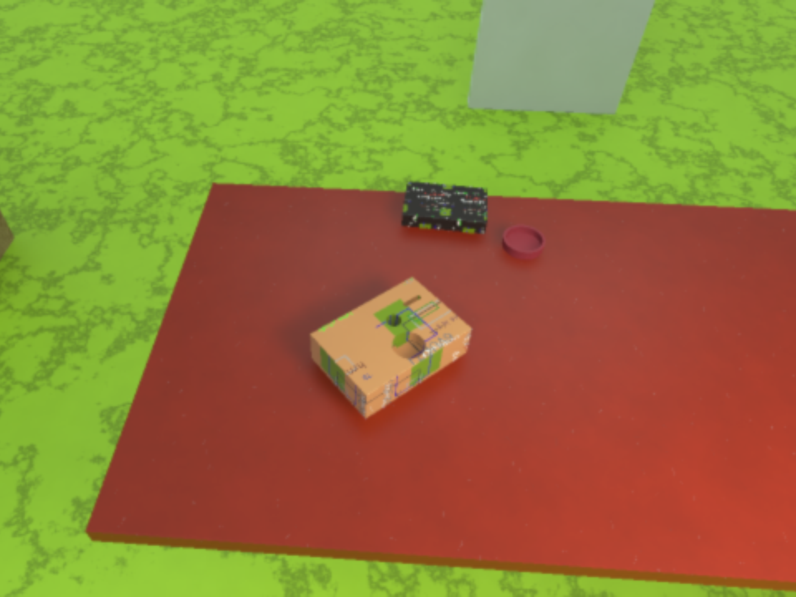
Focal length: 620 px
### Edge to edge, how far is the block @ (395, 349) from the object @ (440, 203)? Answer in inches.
roughly 6 inches

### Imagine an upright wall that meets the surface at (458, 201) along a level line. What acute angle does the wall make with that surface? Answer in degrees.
roughly 90°

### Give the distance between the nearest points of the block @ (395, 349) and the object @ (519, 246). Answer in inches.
roughly 7 inches

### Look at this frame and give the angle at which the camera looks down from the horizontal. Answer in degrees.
roughly 47°

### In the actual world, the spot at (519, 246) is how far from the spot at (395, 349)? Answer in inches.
roughly 12 inches

